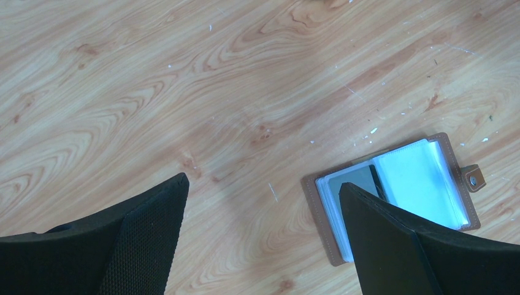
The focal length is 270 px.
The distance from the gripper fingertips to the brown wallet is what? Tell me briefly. About 21.3 cm from the brown wallet.
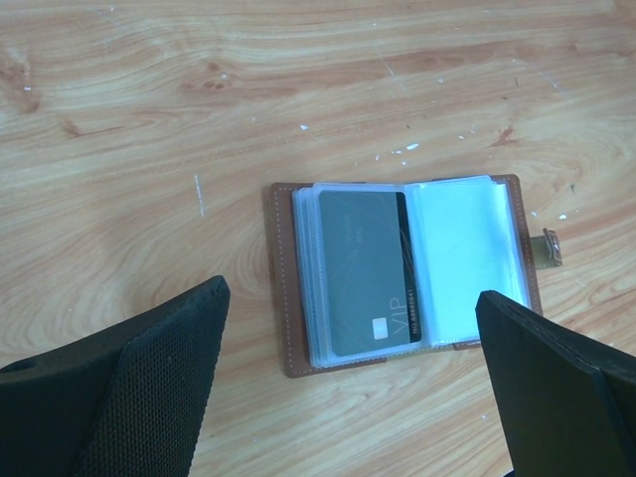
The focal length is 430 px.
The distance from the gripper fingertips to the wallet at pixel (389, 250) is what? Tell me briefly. About 9.3 cm from the wallet.
